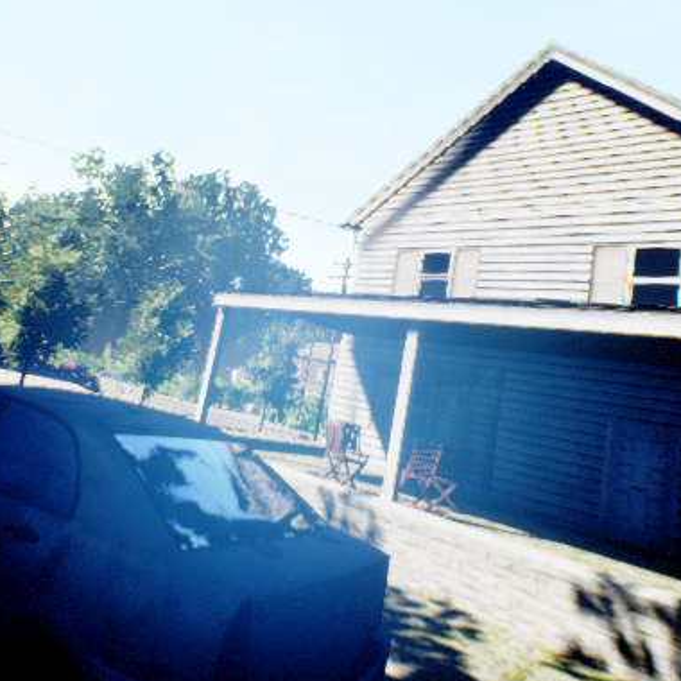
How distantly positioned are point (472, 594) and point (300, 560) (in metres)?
4.84

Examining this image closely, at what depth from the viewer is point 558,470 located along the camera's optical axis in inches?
518

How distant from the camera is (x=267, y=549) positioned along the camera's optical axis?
2877mm

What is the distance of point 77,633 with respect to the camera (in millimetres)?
2445

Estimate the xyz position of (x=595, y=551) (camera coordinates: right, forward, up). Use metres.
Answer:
(4.09, 10.43, -3.37)

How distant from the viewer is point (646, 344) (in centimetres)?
1063

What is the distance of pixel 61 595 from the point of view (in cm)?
253

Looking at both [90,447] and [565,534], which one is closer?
[90,447]

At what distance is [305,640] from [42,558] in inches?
49.6

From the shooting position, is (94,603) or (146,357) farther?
(146,357)

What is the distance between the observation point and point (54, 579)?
2569 millimetres

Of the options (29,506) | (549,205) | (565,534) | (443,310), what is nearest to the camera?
(29,506)

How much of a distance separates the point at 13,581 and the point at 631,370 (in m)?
12.5

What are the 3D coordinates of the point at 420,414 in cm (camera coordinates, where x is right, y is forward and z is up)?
(197, 1549, -185)

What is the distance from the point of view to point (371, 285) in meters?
16.8

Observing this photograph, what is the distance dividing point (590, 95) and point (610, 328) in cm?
869

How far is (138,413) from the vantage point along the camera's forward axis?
3.53 metres

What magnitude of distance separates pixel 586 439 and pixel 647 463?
1.10 m

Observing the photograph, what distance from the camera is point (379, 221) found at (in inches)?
674

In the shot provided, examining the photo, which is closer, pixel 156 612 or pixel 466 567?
pixel 156 612

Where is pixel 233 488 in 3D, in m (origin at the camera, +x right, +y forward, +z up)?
(-0.60, 3.24, -0.81)

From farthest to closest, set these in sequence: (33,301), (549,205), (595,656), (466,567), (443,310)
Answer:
1. (33,301)
2. (549,205)
3. (443,310)
4. (466,567)
5. (595,656)

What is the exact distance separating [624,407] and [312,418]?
41536 millimetres
